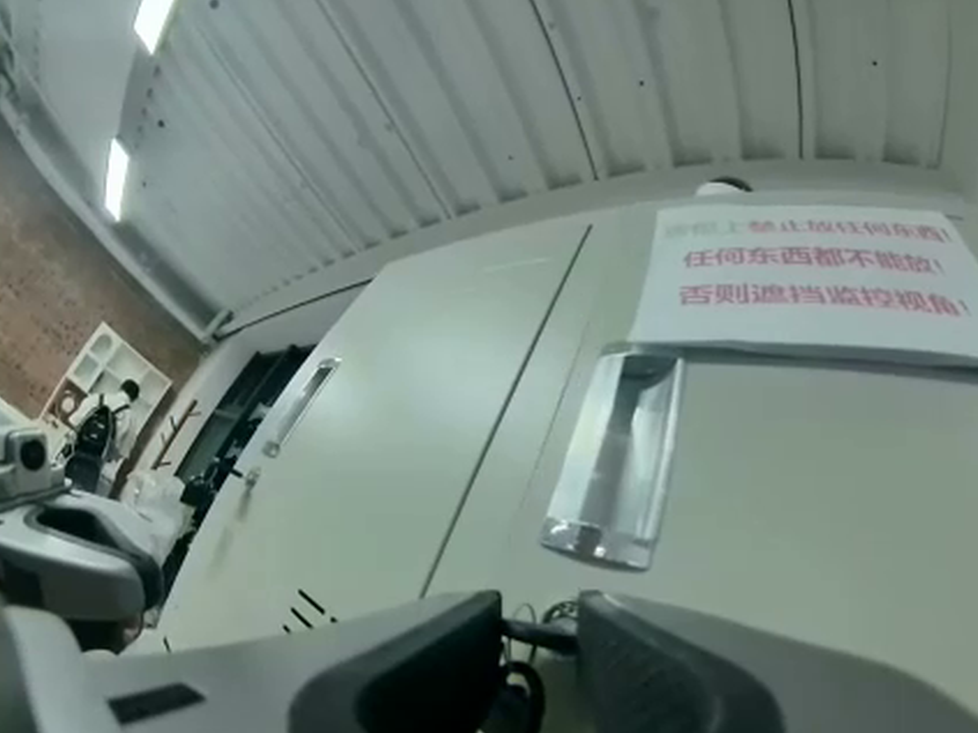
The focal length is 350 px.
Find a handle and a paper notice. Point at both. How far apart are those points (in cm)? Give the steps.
Handle: pixel (618, 456), depth ≈ 13.9 cm
Paper notice: pixel (828, 283), depth ≈ 14.3 cm
Difference across the image ≈ 14.6 cm
Depth difference = 14.3 − 13.9 = 0.4 cm
Straight-line distance = √(difference across the image² + depth difference²) = √(14.6² + 0.4²) = 14.6 cm
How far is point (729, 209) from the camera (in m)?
0.210
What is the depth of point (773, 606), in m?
0.088
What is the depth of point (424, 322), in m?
0.270
